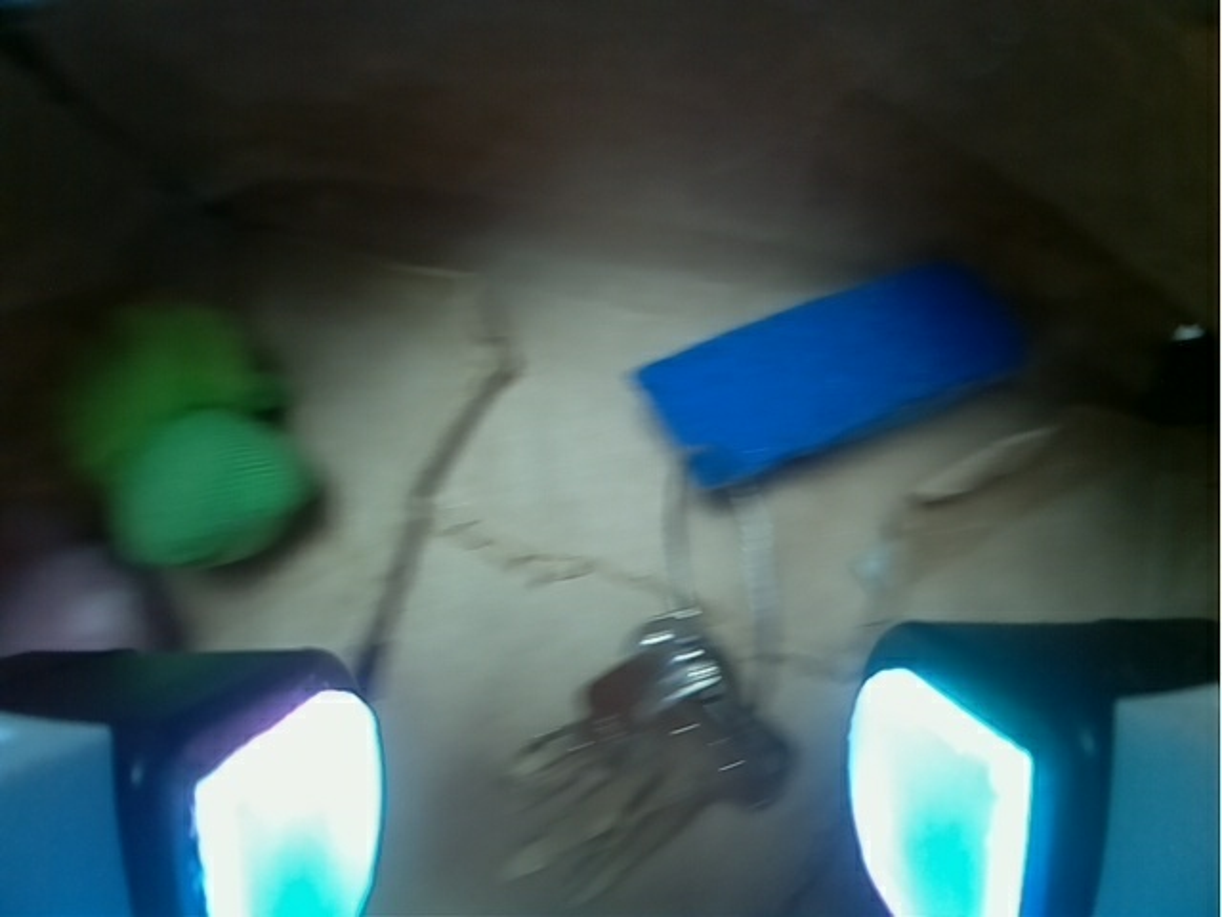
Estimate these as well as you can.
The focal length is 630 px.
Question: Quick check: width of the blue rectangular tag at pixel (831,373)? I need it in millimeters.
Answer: About 28 mm

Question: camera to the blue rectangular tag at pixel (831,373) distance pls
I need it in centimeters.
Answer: About 12.0 cm

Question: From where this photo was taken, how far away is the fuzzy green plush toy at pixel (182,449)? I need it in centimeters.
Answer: About 12.4 cm

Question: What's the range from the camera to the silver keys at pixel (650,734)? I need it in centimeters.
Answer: About 12.8 cm

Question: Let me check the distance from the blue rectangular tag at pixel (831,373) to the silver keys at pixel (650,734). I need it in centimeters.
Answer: About 8.1 cm

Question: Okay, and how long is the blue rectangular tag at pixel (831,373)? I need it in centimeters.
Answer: About 7.0 cm

